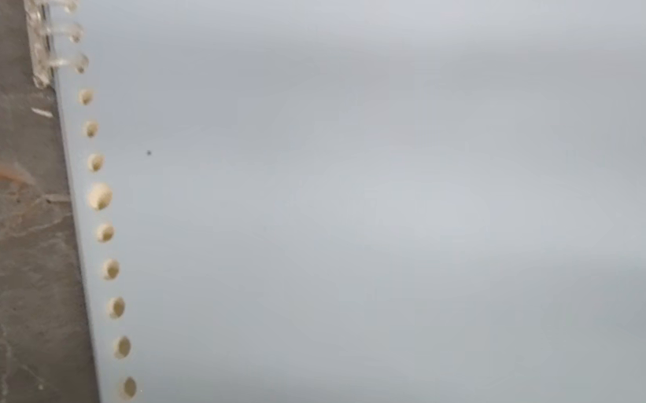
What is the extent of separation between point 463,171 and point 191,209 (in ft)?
0.239

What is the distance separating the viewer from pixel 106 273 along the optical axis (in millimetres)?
140

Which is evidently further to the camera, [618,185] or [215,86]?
[215,86]

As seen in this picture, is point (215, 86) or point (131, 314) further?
point (215, 86)

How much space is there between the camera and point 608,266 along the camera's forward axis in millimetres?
113

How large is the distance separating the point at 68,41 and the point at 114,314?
0.263 ft

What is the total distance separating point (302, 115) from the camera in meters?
0.144

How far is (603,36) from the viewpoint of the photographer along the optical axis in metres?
0.133

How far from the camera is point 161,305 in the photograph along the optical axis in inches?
5.43

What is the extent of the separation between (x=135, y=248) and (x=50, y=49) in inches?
2.58

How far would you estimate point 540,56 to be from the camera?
13.4cm

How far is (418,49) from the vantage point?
0.140 metres

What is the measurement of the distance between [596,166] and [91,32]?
5.68 inches

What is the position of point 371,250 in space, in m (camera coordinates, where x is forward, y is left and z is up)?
(0.128, -0.012, -0.012)

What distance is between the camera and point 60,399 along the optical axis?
12.9cm

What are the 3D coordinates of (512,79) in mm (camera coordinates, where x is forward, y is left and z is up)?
(132, -46, 27)

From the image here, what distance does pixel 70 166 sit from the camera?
0.149 meters

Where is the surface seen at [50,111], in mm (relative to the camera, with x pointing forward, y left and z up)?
(155, 80, 24)

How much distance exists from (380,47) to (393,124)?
22 millimetres

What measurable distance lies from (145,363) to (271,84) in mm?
78
